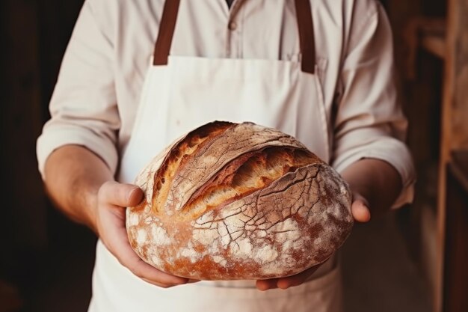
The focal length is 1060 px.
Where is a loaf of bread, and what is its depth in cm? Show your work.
Position in the image: (238, 206)
Edge pixels: (126, 211), (351, 202)
Span in the image = √((351 - 126)² + (211 - 202)²) = 225 px
Actual span ≈ 27.0 cm
Depth = focal length · actual span / span in the image = 1060 · 27.0 / 225 = 127.2 cm
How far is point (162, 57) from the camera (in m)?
1.519
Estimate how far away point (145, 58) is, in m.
1.540
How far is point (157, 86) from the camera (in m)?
1.529
